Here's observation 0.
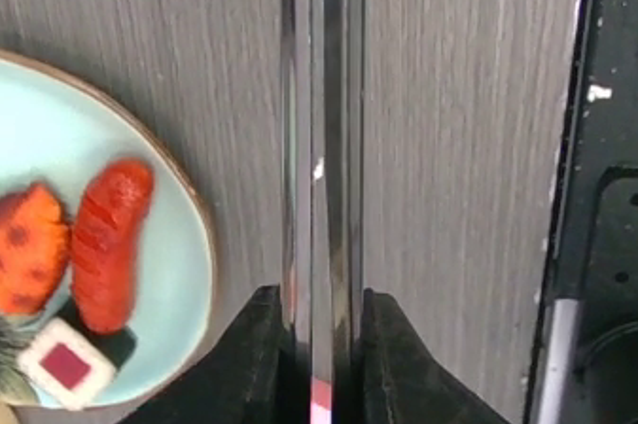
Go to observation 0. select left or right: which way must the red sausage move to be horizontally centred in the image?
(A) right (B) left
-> A
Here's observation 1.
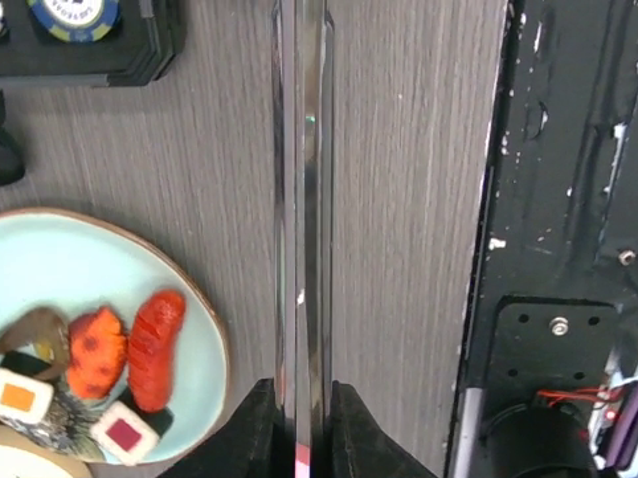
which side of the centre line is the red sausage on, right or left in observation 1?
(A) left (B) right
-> A
